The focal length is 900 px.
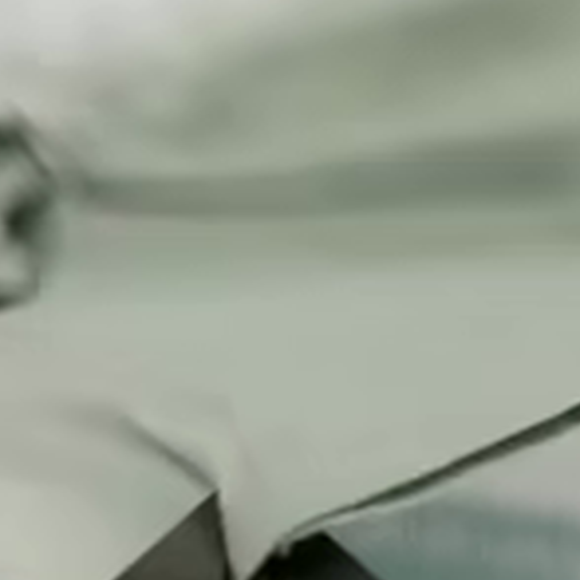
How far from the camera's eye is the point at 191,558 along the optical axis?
15.0 cm

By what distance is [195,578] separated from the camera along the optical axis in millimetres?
142

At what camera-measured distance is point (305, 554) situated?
153 mm

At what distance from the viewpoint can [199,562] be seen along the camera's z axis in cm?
14.9

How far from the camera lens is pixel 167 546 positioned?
15.5 centimetres

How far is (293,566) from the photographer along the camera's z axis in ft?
0.487
